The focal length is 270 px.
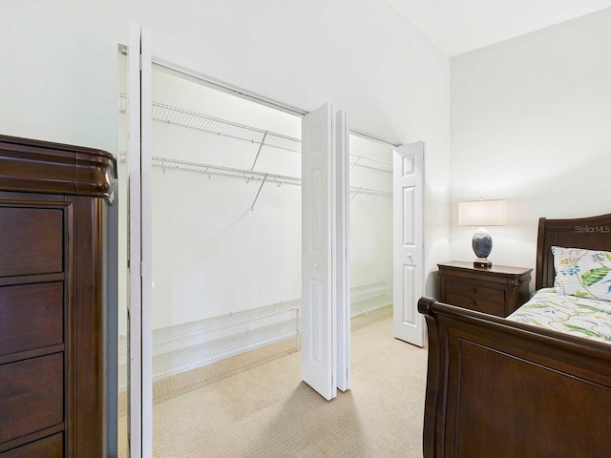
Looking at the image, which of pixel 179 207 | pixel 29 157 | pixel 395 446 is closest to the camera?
pixel 29 157

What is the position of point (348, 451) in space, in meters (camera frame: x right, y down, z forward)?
(0.23, 1.17, 1.43)

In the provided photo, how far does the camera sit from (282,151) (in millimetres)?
2846

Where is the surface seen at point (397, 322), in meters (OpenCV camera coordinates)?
(0.96, 0.98, 2.83)

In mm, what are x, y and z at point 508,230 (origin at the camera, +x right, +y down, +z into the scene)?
(2164, 15, 2898)

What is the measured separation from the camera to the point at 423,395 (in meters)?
1.90

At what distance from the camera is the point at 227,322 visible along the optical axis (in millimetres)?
2508

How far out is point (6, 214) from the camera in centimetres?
63

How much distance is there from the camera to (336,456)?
140cm

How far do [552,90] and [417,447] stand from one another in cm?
332

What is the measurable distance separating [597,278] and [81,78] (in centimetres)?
333

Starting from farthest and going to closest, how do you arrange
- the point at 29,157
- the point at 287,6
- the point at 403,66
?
the point at 403,66 > the point at 287,6 > the point at 29,157

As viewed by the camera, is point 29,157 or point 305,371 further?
point 305,371

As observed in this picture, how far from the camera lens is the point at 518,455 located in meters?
0.90

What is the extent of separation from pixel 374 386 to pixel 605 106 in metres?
3.14

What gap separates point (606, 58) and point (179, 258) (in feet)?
13.5

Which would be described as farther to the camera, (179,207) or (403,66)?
(403,66)

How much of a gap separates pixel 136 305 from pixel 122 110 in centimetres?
125

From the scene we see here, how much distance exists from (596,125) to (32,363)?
12.9ft

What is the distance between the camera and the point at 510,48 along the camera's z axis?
2869mm

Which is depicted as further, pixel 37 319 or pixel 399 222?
pixel 399 222

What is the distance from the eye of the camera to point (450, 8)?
253cm

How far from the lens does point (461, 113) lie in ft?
10.5
